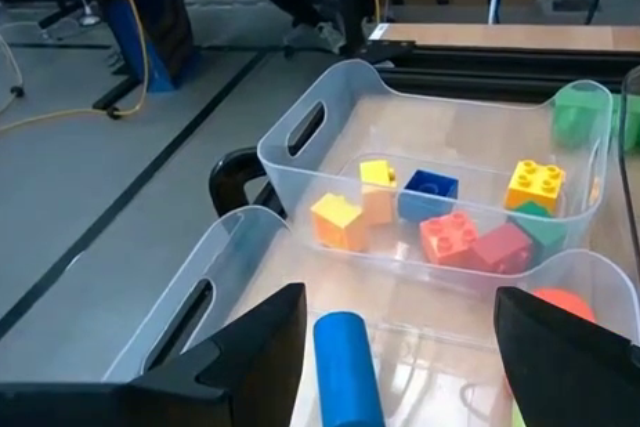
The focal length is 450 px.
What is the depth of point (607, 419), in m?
0.065
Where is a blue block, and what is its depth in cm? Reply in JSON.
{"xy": [353, 423], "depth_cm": 20.7}
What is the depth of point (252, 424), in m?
0.069
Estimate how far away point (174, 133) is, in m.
2.099
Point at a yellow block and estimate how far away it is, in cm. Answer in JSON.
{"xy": [537, 178], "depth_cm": 31.2}
